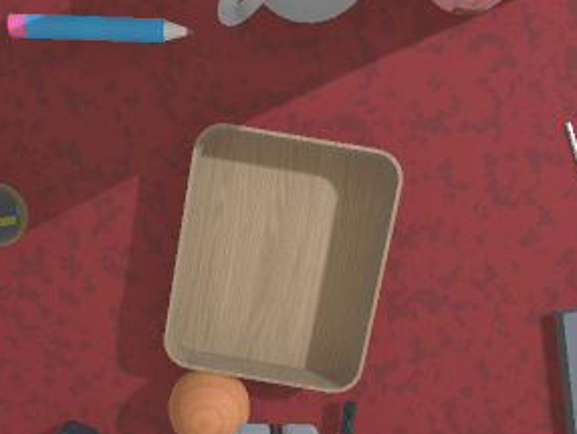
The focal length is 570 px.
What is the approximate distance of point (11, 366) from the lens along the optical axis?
0.403 meters

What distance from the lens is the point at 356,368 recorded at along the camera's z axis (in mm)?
391

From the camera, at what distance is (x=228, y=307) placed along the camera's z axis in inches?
16.15

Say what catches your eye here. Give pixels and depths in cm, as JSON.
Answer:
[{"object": "marker", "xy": [93, 29], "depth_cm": 38.1}, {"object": "ball", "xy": [208, 408], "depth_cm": 36.1}, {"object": "tray", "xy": [281, 257], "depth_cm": 41.1}]

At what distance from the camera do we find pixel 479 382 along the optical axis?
431 millimetres

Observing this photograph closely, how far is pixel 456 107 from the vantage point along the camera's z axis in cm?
41.7

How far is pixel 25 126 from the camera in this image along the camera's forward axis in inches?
15.55

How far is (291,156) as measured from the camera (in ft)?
1.337

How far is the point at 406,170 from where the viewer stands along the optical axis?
1.369ft
